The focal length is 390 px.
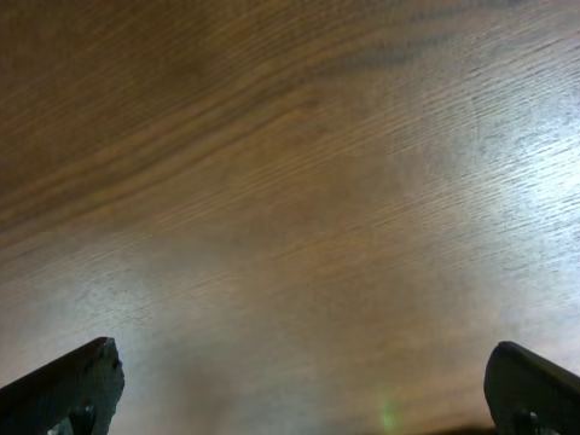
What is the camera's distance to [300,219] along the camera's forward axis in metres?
0.222

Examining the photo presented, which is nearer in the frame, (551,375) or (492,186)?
(551,375)

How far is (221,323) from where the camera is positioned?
0.272 metres

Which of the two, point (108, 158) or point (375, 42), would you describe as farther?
point (108, 158)

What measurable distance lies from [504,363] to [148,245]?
0.203m

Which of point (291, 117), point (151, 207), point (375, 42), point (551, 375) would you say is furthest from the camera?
point (151, 207)

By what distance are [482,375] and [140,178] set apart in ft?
0.901

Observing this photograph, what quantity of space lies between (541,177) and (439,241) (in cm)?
6.2

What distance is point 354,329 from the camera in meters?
0.267

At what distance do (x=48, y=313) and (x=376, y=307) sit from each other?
8.88 inches

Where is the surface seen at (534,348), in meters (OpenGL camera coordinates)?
(0.173, -0.092, -0.268)

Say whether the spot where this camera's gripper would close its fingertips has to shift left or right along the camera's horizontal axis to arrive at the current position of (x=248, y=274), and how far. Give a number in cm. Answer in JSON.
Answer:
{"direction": "left", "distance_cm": 2.9}

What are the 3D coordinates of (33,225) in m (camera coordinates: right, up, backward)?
(-0.152, -0.005, -0.235)

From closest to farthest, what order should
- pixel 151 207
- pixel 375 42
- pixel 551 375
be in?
pixel 551 375, pixel 375 42, pixel 151 207

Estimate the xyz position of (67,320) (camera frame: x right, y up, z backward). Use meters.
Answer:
(-0.157, -0.073, -0.280)

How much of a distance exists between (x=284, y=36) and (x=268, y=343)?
0.664ft

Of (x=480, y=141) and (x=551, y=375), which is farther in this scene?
(x=480, y=141)

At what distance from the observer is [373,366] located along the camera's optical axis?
0.288 m

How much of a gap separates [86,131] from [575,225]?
0.268 m

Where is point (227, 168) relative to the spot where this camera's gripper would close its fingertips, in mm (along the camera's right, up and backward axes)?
(-36, 60, -112)

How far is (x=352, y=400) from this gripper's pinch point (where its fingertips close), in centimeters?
25.1

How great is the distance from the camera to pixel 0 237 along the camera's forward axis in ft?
0.795

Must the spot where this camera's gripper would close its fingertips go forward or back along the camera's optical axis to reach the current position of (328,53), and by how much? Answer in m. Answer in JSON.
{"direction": "forward", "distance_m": 0.079}

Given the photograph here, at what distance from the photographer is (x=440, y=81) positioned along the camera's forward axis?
0.176m

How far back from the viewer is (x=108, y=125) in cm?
19.8

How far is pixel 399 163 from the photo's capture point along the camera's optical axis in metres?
0.199

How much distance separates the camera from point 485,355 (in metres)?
0.275
